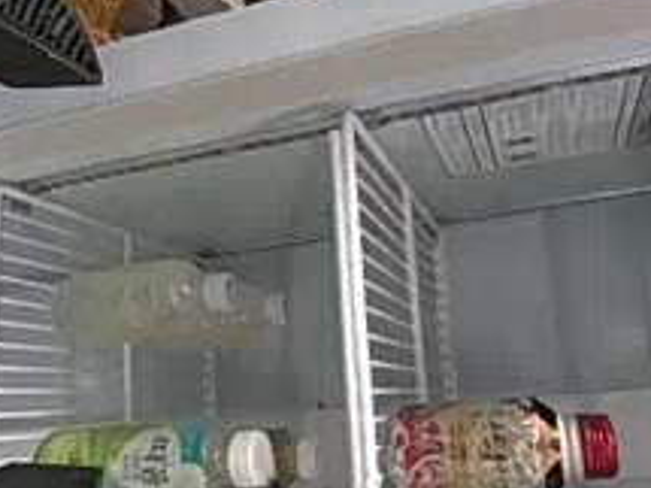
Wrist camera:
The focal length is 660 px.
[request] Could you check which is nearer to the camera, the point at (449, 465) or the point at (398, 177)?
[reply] the point at (449, 465)
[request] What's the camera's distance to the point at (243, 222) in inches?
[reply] 26.0 inches
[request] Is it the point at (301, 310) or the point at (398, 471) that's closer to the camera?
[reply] the point at (398, 471)
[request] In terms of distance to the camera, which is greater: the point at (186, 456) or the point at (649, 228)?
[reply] the point at (649, 228)
